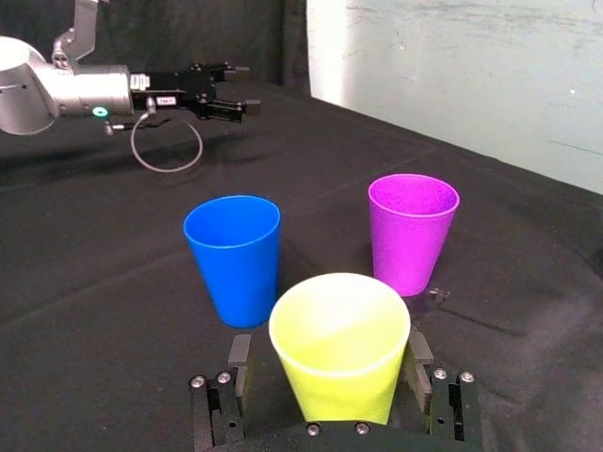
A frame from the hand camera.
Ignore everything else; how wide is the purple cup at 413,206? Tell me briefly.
5.3 centimetres, roughly.
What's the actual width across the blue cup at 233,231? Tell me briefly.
Something like 5.2 centimetres.
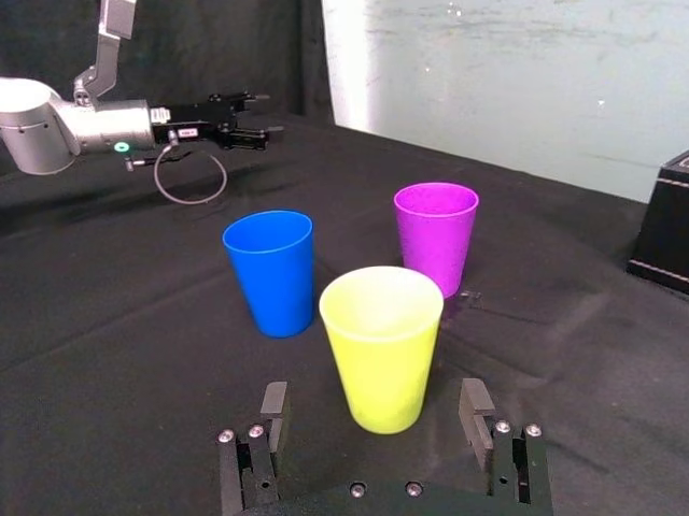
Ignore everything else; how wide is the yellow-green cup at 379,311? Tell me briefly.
5.4 centimetres, roughly.
